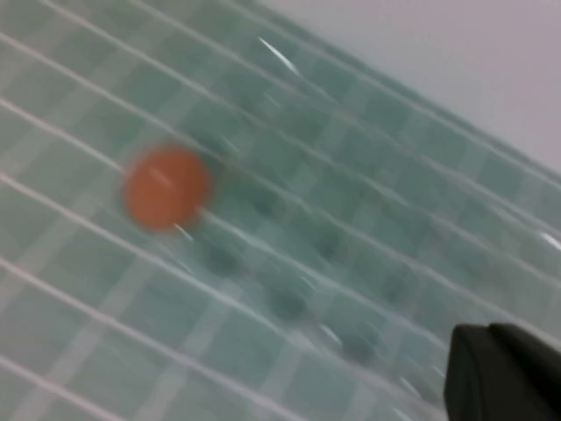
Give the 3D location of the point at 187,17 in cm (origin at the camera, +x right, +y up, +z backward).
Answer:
(-6.0, 13.9, -37.3)

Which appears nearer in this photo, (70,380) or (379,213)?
(70,380)

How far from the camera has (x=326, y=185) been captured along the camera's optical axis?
1.207 feet

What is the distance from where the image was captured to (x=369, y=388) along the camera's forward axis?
307 millimetres

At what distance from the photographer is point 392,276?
0.35 meters

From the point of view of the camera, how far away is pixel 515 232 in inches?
15.44

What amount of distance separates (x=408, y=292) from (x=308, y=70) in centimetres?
18.7

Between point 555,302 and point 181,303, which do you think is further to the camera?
point 555,302

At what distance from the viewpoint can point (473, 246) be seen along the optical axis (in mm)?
376

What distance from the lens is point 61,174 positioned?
30.2cm

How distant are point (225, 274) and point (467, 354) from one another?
22.6 centimetres

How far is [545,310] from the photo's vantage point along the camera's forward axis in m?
0.36

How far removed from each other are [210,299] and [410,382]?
128 mm

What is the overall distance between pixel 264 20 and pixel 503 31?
170 millimetres

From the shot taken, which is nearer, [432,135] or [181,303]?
[181,303]

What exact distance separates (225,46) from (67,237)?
0.587 ft

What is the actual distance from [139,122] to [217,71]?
7.8cm

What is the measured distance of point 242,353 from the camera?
0.30 m

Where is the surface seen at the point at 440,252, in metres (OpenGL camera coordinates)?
(0.116, -0.025, -0.366)

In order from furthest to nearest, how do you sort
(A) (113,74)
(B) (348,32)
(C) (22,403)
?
(B) (348,32), (A) (113,74), (C) (22,403)

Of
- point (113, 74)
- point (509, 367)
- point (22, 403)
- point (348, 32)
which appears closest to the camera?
point (509, 367)

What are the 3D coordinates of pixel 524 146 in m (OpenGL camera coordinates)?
(0.193, 0.054, -0.408)

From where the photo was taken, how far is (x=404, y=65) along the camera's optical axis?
1.335 ft
